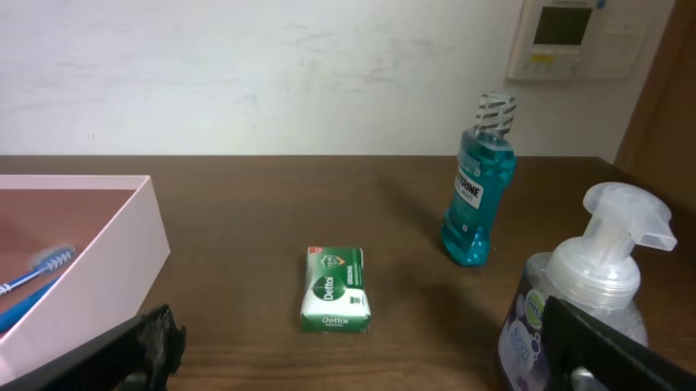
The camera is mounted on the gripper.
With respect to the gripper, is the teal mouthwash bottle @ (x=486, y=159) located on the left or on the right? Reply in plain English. For the teal mouthwash bottle @ (x=486, y=159), it's right.
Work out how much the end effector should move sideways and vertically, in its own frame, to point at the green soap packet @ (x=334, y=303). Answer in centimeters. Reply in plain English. It's 1.0 cm left and 13.1 cm down.
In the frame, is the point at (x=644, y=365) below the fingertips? Yes.
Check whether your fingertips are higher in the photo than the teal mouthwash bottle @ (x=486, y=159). No.
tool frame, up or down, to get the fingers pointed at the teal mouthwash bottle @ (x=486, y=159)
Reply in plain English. The gripper should go down.
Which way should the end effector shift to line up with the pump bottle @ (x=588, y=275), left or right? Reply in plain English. Confirmed: right.
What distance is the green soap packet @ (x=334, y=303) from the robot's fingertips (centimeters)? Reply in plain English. It's 20.3 cm.
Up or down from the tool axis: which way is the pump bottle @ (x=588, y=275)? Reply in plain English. Move down.
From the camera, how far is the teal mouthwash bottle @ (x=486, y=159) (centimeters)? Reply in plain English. Somewhere near 32.9 cm.
